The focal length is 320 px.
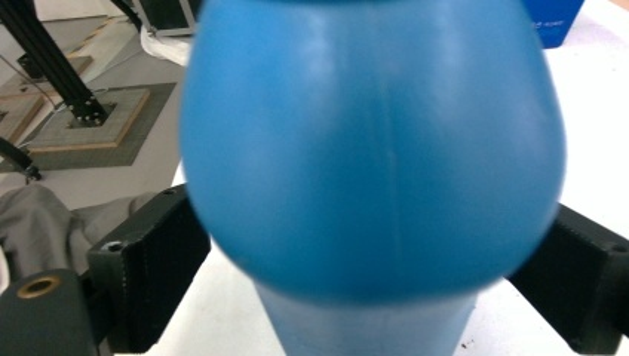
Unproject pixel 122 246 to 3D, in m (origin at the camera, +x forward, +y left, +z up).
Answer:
(0.062, 0.037, -0.013)

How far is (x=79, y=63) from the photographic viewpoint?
1920mm

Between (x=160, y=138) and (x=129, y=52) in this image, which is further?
(x=129, y=52)

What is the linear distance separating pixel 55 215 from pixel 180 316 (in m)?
0.247

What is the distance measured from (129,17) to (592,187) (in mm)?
2419

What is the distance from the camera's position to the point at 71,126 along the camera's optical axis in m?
1.459

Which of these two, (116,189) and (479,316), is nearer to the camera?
(479,316)

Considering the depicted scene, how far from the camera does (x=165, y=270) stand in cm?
7.4

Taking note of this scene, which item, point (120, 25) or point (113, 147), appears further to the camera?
point (120, 25)

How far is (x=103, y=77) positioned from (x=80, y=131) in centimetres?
54.2

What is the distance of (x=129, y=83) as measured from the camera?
1727 millimetres

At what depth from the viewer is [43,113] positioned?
5.209 feet

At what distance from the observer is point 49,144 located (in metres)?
1.385

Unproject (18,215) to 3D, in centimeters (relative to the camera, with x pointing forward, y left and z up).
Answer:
(33.6, 31.0, -4.0)

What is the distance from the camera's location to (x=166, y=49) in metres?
1.833

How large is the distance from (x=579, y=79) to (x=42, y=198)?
1.845 ft

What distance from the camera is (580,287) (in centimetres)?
6.3
